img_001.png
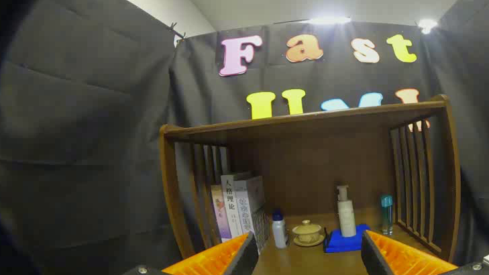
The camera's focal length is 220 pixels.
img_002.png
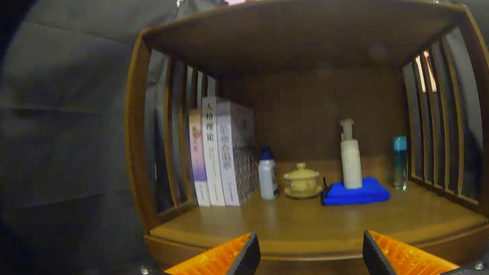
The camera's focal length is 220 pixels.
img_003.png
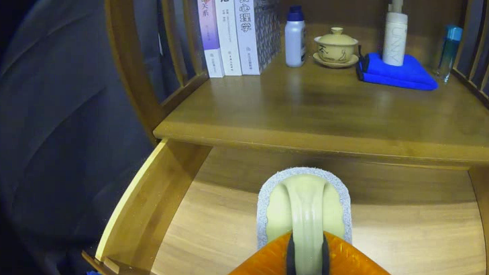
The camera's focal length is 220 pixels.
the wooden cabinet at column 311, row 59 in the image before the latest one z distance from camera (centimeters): 52
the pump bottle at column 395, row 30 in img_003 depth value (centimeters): 29
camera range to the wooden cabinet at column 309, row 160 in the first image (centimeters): 71
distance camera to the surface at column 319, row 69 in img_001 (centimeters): 128
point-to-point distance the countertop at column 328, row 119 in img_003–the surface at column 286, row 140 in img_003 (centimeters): 6
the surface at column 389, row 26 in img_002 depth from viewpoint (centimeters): 29
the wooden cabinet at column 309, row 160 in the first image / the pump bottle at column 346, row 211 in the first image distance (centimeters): 24
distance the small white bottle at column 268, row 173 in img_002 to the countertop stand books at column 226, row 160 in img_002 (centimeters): 11
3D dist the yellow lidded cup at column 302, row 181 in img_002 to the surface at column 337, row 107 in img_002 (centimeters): 28
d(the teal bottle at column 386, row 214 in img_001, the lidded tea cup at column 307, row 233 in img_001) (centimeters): 25
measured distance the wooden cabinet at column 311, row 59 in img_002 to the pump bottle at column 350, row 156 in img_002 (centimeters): 31
